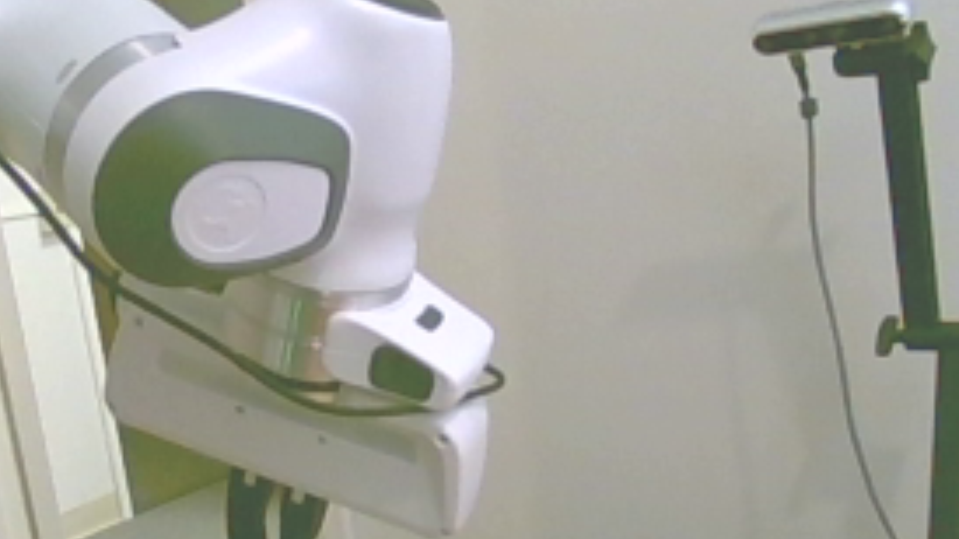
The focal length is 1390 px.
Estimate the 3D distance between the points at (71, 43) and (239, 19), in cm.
7.0
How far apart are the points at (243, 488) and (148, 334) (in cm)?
9.5
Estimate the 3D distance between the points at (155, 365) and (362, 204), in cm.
15.9
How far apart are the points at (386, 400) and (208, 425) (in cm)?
10.6
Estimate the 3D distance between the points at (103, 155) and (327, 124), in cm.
9.1
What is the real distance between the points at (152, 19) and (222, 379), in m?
0.19
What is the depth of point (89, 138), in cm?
53.5
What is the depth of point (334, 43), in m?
0.56
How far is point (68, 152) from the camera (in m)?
0.55
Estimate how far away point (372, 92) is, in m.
0.57
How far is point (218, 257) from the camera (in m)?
0.55
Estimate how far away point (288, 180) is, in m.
0.55
